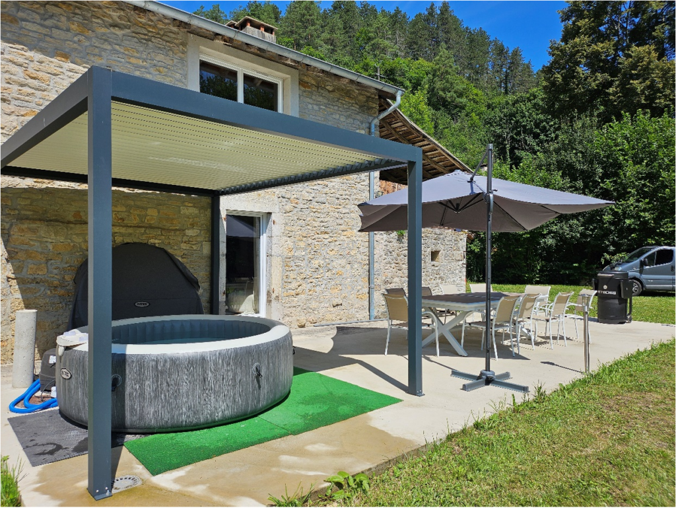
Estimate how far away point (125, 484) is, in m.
2.551
